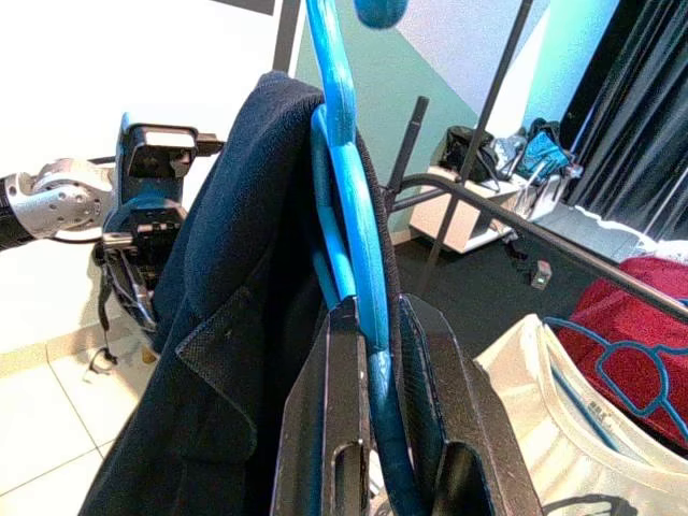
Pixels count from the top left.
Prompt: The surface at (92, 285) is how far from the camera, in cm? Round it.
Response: I'd say 120cm.

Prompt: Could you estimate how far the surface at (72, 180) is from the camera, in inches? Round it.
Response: Close to 14in.

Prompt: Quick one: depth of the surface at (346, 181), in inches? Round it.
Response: The surface at (346, 181) sits about 3in away.

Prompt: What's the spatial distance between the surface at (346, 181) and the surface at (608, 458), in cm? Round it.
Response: Roughly 52cm.

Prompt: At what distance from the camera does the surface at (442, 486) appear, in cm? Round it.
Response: It's about 7cm away.

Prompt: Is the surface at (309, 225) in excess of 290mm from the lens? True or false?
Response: false

